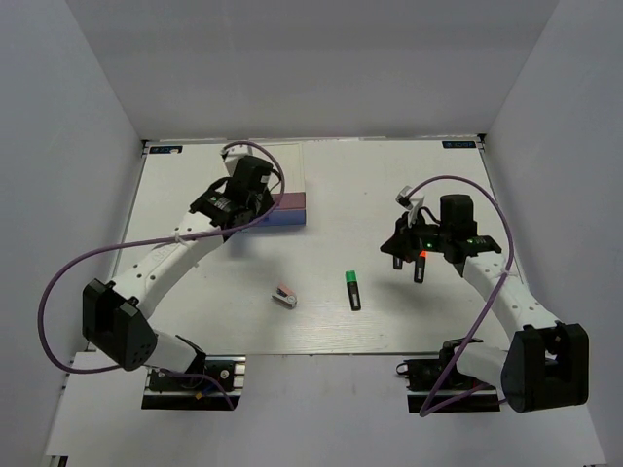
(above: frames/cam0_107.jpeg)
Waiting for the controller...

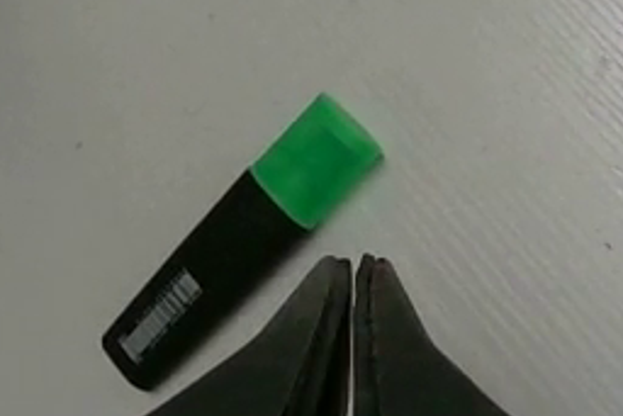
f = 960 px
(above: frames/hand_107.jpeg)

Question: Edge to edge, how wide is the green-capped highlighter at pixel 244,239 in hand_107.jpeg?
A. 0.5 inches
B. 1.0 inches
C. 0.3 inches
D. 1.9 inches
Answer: B.

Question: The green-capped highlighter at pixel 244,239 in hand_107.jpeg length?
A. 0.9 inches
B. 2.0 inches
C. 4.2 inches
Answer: C.

